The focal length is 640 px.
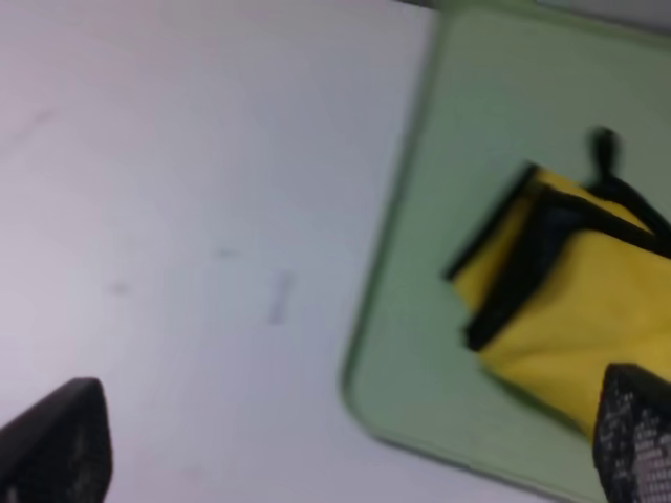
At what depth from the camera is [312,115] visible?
1.534ft

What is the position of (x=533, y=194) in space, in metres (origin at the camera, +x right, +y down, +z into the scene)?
(0.131, -0.039, 0.430)

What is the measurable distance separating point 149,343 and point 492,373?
21.7cm

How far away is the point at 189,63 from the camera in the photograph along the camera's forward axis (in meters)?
0.48

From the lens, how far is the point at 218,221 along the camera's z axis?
0.43 meters

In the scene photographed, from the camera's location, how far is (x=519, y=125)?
46.8 cm

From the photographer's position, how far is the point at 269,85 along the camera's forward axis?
476mm

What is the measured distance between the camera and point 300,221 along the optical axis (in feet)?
1.43

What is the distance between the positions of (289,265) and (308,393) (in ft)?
0.28

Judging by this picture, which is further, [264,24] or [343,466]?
[264,24]

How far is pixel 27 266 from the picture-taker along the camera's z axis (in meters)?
0.42

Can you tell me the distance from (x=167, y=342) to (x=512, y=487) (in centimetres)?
22.7

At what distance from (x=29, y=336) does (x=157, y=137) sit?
0.520 feet

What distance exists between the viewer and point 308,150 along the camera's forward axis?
457mm

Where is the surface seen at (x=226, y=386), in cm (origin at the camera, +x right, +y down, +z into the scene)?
(-6.9, 8.3, 39.6)

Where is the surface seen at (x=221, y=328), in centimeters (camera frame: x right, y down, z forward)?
(-7.4, 4.9, 40.9)

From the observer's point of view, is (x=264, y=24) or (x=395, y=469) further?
(x=264, y=24)

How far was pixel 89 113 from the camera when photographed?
463 mm

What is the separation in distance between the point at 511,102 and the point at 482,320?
0.18 metres

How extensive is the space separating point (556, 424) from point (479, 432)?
4.7cm

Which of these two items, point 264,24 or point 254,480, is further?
point 264,24
